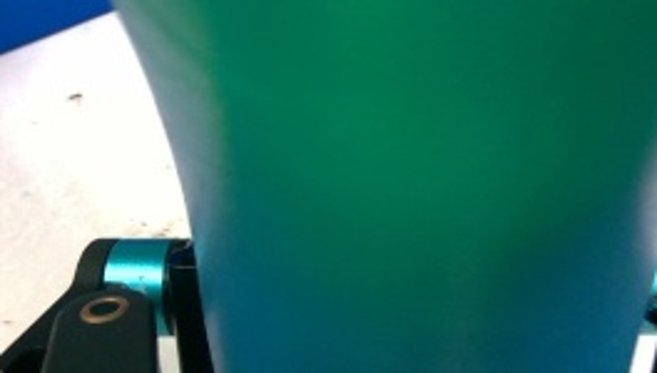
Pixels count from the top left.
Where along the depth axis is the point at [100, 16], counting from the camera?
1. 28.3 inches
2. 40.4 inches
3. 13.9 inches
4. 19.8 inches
3.
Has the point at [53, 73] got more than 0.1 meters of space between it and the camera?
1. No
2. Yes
2.
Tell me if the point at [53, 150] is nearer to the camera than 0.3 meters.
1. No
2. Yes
2.
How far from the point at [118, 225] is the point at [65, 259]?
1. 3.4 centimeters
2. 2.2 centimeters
2.
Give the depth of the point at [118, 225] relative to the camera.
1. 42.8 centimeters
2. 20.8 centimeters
2.
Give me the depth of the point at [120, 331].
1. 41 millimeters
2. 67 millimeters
2.
